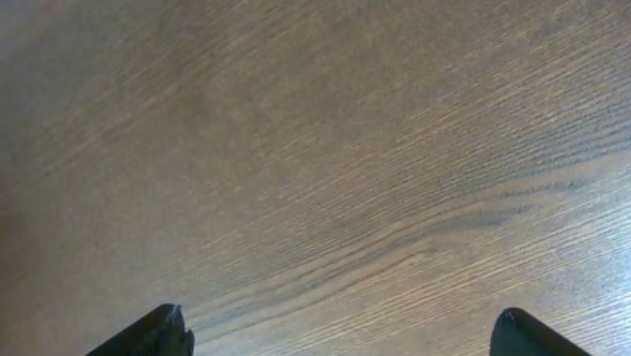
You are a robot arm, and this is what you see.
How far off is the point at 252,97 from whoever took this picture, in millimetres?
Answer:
322
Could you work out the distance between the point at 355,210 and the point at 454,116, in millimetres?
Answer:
87
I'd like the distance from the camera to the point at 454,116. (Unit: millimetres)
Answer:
285
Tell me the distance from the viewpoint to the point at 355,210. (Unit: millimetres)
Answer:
313
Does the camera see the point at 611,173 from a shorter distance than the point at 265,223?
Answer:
yep
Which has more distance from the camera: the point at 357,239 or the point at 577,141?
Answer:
point at 357,239
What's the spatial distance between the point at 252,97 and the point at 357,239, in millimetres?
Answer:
118
